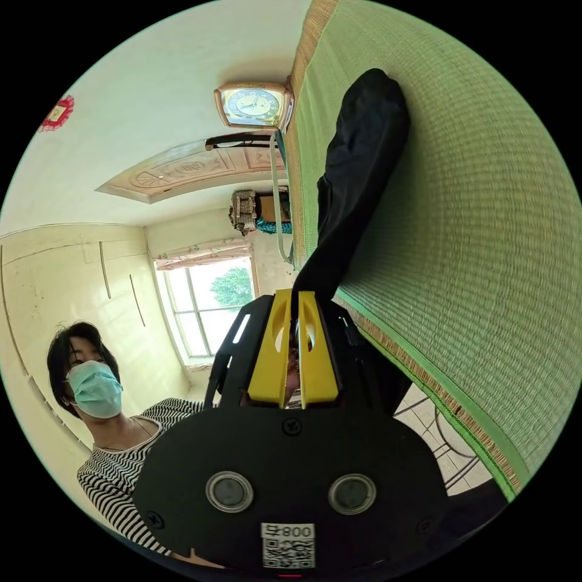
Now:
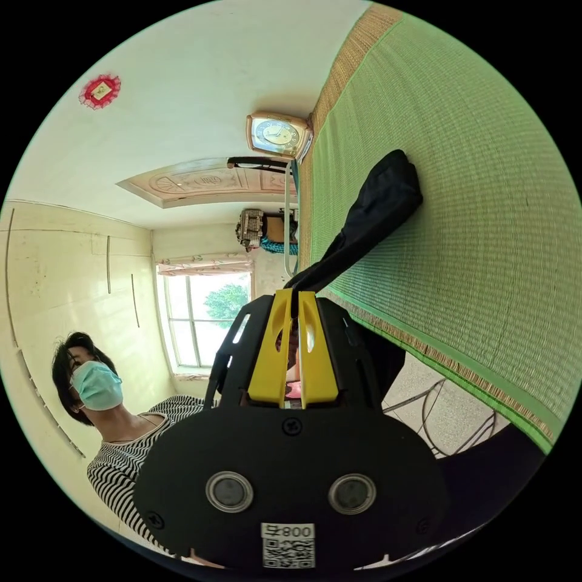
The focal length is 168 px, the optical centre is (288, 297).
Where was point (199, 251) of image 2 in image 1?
[195, 241]
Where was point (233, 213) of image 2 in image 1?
[223, 197]
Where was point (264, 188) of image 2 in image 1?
[251, 166]
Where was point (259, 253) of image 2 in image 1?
[256, 235]
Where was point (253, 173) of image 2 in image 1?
[236, 151]
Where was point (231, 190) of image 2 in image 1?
[217, 173]
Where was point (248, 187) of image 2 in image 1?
[234, 167]
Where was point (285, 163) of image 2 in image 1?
[269, 136]
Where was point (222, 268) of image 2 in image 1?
[220, 255]
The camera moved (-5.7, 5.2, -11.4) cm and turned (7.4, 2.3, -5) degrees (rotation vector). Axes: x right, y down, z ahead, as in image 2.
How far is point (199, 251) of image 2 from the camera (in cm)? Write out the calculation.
In image 1: (195, 241)
Lens distortion: too large to triangulate
Depth ~ 314.8 cm
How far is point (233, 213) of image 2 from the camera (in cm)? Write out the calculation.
In image 1: (223, 197)
Lens distortion: too large to triangulate
Depth ~ 257.3 cm
